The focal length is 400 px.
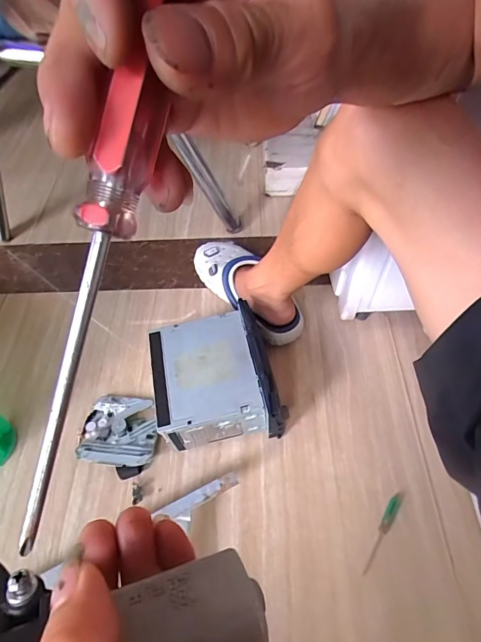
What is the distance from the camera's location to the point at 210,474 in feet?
2.063

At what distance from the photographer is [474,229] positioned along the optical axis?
350mm

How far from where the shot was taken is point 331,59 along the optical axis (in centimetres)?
14.3

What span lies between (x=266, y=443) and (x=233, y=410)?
0.117 metres

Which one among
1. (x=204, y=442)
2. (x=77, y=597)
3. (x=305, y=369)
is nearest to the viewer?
(x=77, y=597)

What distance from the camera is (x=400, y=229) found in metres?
0.381

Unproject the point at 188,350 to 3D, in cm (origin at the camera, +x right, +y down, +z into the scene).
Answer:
(-8.1, 4.6, 62.3)

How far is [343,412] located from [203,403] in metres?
0.253

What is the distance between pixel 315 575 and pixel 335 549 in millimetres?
44

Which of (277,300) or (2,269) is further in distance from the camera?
(2,269)

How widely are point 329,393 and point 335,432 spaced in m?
0.073

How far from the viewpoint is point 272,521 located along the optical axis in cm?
58.1

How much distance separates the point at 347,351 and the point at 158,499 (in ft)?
1.347

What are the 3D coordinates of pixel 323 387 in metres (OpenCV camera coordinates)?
(0.148, 0.118, 0.710)

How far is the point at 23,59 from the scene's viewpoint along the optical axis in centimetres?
58.3

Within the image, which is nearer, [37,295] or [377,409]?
[377,409]

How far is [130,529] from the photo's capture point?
0.164m

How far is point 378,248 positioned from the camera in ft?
2.037

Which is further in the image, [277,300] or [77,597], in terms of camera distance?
[277,300]

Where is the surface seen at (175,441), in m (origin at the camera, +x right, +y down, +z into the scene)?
(-0.099, 0.183, 0.608)

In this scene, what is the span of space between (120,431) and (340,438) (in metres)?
0.356

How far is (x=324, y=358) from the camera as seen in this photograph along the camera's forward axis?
2.495ft

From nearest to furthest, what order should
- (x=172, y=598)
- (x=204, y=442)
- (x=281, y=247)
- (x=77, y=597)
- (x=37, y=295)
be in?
1. (x=77, y=597)
2. (x=172, y=598)
3. (x=281, y=247)
4. (x=204, y=442)
5. (x=37, y=295)
